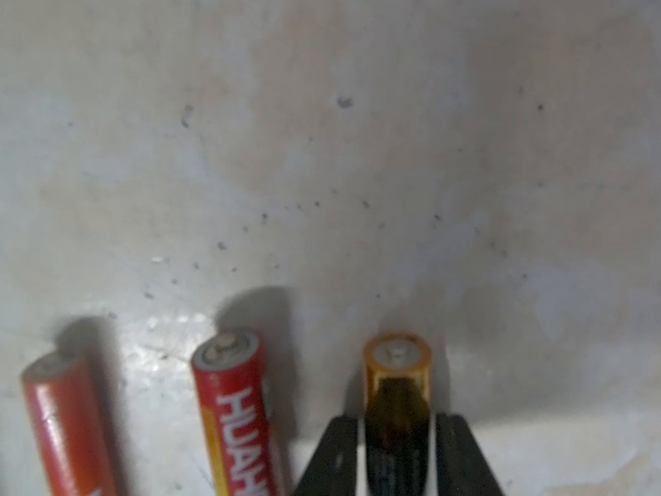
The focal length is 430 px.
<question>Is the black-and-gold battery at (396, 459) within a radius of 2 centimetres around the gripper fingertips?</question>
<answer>Yes</answer>
